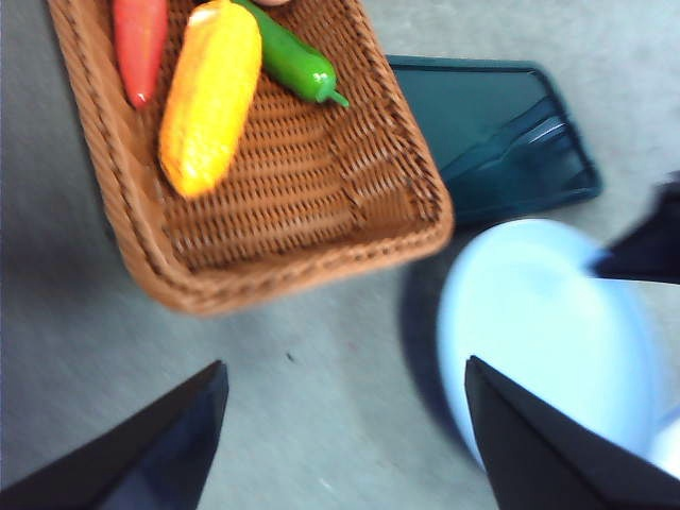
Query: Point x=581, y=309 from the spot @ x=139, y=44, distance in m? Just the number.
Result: 0.395
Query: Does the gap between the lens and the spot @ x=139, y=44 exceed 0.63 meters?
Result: nope
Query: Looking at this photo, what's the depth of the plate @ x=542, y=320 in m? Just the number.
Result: 0.399
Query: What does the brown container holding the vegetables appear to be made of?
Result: Woven wicker or a wicker-like material
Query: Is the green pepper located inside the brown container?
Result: Yes, the green pepper is located inside the brown container.
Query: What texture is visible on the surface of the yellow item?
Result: The yellow item has a bumpy surface resembling kernels of corn.
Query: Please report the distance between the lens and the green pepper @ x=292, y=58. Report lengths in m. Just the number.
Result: 0.332
